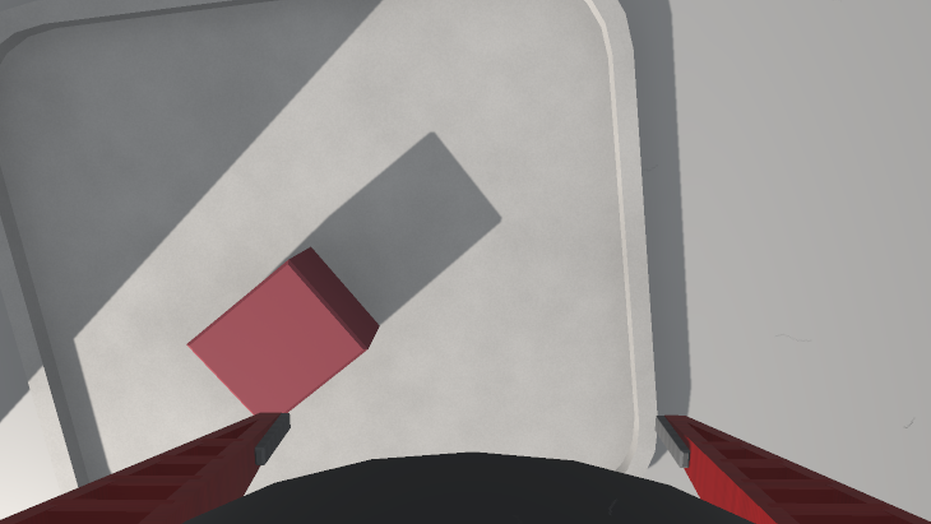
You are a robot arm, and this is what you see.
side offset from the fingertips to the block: 66 mm to the left
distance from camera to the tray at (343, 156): 235 mm
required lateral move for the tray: Left
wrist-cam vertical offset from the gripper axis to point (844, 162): 62 mm up
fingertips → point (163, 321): 159 mm
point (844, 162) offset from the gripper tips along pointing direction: 106 mm
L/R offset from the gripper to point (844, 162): 147 mm to the right
